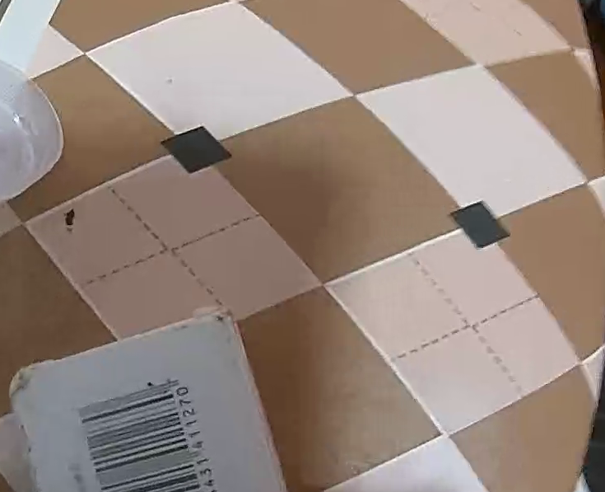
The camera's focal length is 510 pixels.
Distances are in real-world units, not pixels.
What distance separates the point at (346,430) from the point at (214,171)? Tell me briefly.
Straight line: 74 mm.
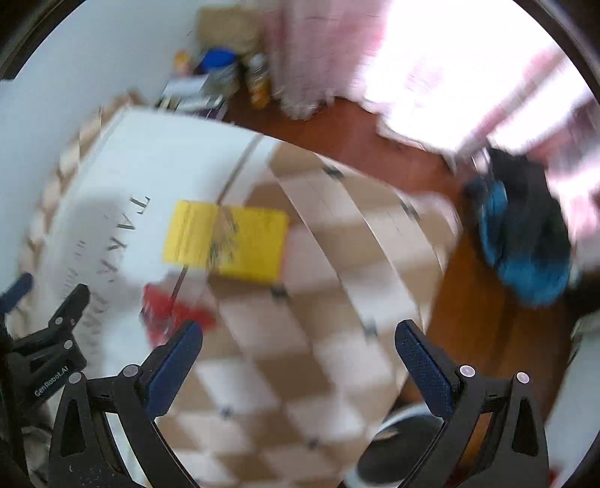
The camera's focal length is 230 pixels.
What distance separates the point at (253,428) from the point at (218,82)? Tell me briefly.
Straight line: 876 mm.
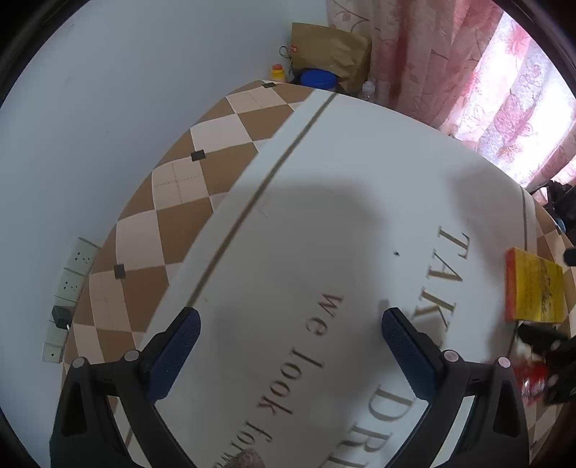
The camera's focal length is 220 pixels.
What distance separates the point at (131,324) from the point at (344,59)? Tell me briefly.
Straight line: 960 mm.
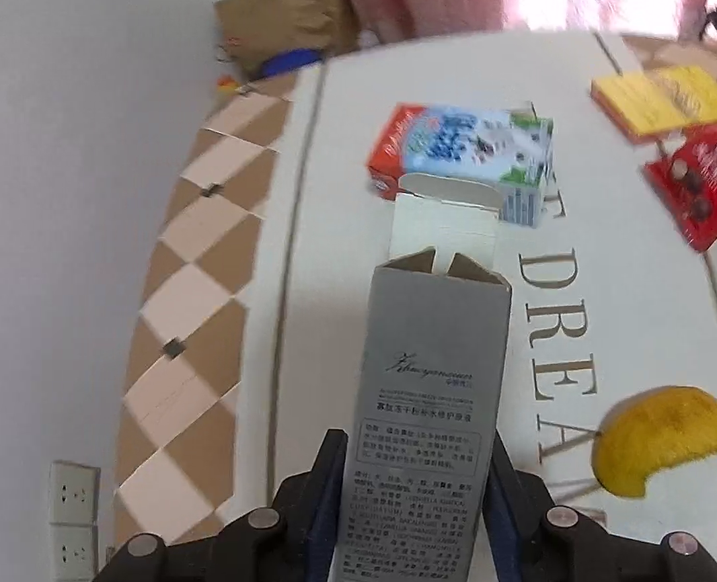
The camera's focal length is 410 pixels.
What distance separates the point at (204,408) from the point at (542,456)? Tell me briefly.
Straight line: 195 mm.
